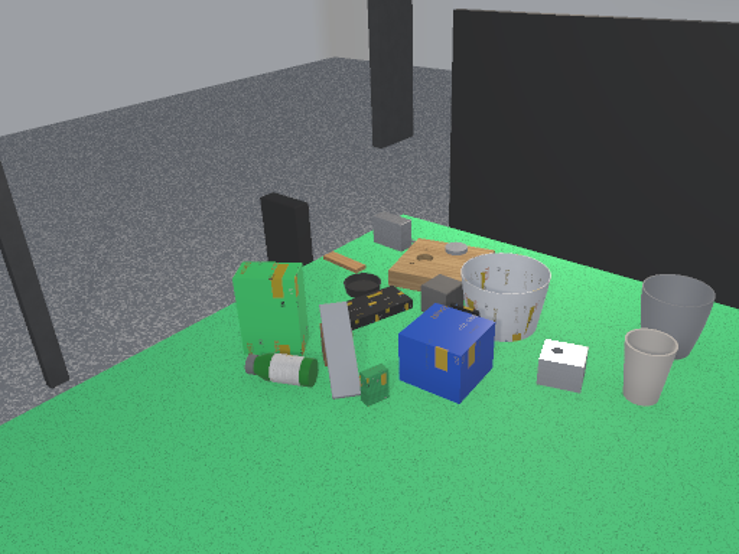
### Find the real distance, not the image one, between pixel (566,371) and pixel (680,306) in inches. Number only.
7

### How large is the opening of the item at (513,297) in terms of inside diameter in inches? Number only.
6

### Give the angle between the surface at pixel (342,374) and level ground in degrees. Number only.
33

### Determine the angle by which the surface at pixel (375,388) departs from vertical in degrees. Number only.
0

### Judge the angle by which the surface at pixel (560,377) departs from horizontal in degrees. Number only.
90

